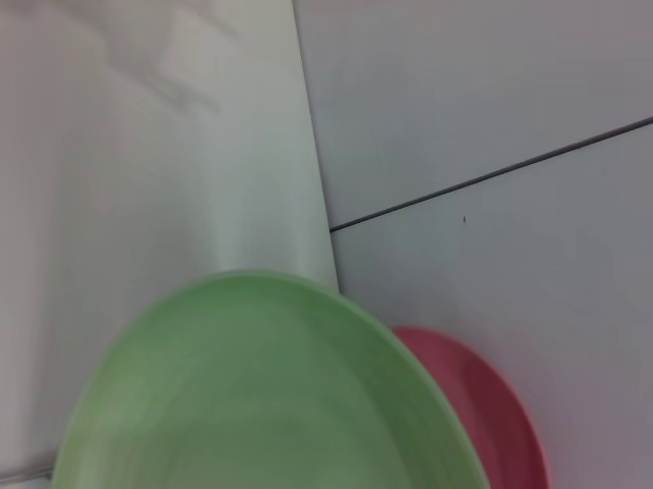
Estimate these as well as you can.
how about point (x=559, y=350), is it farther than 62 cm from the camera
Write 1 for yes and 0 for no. 0
